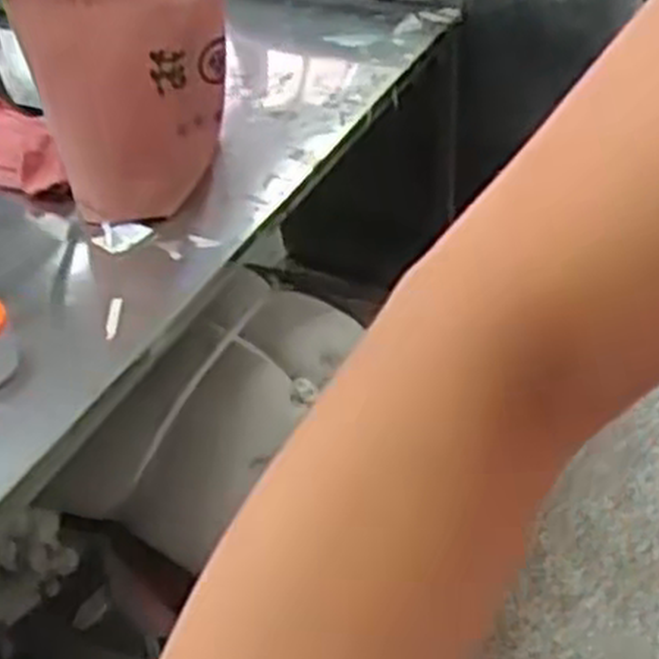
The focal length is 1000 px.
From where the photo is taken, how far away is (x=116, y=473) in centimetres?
92.6

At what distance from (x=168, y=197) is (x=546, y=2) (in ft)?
2.08

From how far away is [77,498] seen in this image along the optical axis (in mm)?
903

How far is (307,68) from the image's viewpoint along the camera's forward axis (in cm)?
175.5

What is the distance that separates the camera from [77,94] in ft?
3.11

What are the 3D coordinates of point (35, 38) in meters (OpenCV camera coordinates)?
(-0.263, -0.260, 0.908)

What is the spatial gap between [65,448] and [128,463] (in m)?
0.07

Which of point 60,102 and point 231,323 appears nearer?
point 60,102

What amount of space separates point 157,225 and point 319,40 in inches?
21.66

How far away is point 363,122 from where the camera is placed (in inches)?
47.75

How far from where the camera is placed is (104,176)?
100.8cm

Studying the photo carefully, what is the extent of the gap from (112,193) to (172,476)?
11.59 inches

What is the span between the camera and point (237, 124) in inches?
43.51

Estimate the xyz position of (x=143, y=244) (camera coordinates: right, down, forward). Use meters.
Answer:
(-0.179, -0.081, 0.965)

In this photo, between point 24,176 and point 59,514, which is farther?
point 24,176

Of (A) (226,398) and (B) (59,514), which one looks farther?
(A) (226,398)

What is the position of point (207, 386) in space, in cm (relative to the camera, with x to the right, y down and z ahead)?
(-11.9, 5.6, 98.1)

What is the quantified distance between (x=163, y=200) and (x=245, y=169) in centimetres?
10.2

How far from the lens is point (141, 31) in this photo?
942 mm

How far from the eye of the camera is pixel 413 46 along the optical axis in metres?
1.39

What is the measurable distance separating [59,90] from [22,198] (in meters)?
0.16
